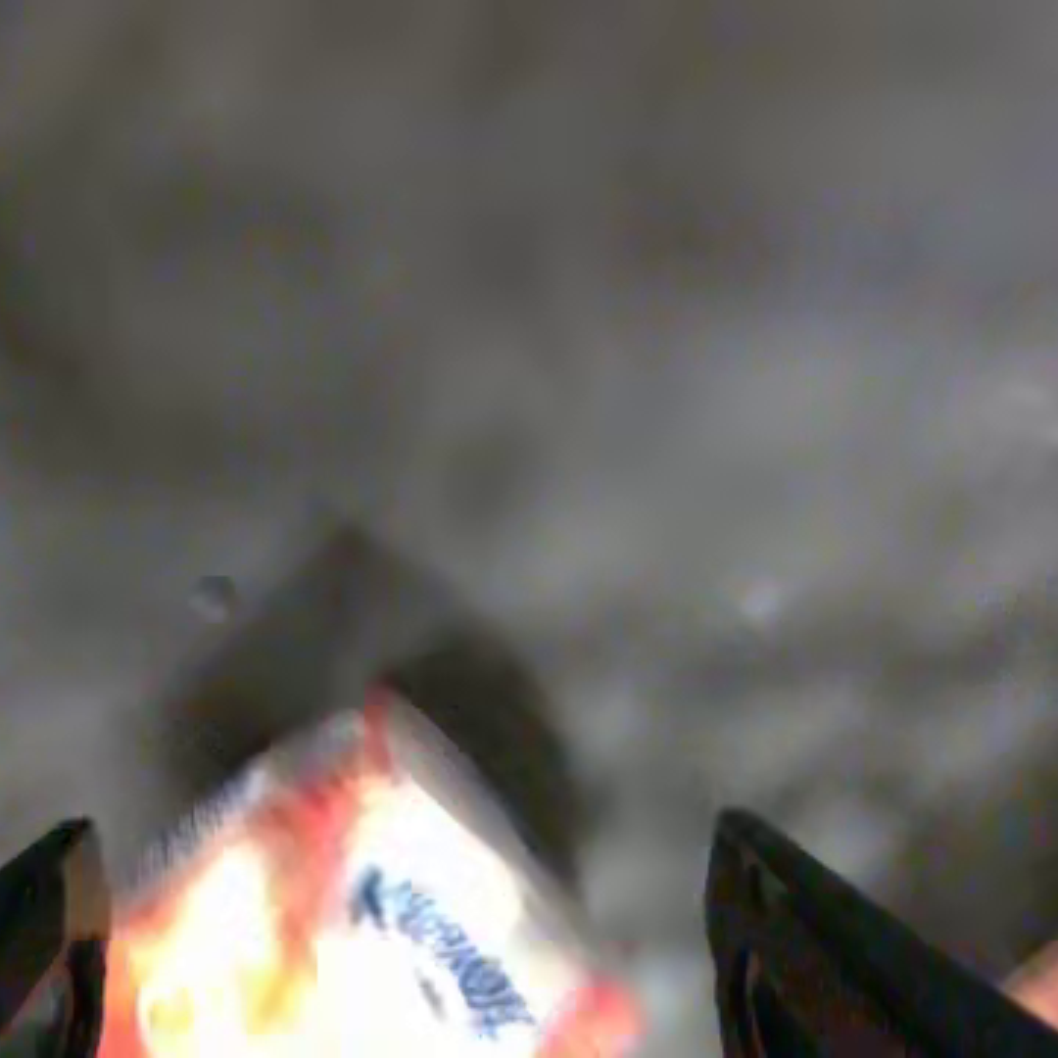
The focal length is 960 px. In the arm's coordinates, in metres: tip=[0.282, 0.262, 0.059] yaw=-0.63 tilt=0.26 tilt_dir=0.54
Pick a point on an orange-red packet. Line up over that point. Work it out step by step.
Orange-red packet: at (351, 941)
Spot straight below the gripper: (389, 770)
Gap right in the picture ≈ -0.005 m
Gap up in the picture ≈ -0.020 m
Picture right, in the arm's axes = (cos(yaw), sin(yaw)) = (cos(-0.63), sin(-0.63)) = (0.808, -0.589)
Picture up, in the arm's axes = (-sin(yaw), cos(yaw)) = (0.589, 0.808)
Move = gap right × picture right + gap up × picture up = -0.005 × (0.808, -0.589) + (-0.020) × (0.589, 0.808) = (-0.016, -0.013) m
New position = tip + move = (0.282, 0.262) + (-0.016, -0.013) = (0.266, 0.249) m
Length of the move = √((-0.016)² + (-0.013)²) = 0.021 m
Already lined up (within 0.02 m)? 0.021 ≥ 0.02, so no
